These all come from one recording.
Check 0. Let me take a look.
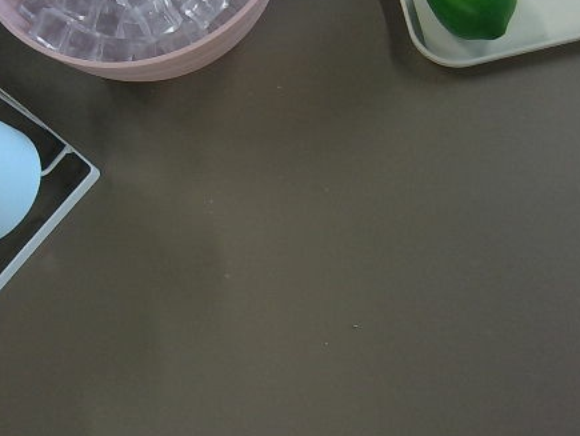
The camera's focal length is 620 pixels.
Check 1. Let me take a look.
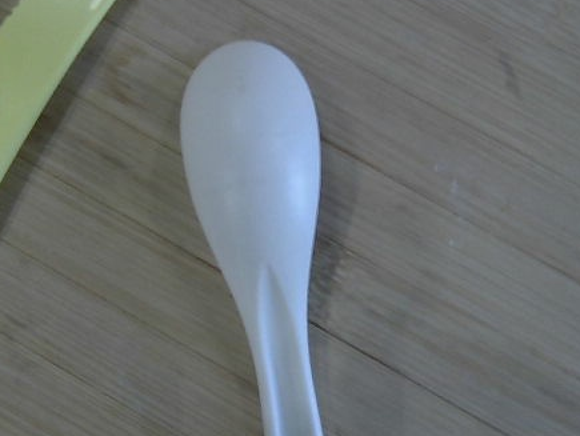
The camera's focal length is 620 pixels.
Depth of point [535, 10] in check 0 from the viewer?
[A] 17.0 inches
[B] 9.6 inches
A
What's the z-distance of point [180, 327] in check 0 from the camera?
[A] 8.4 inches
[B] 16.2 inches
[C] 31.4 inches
B
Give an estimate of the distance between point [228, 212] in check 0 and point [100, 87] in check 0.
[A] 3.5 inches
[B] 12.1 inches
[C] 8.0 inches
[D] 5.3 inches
D
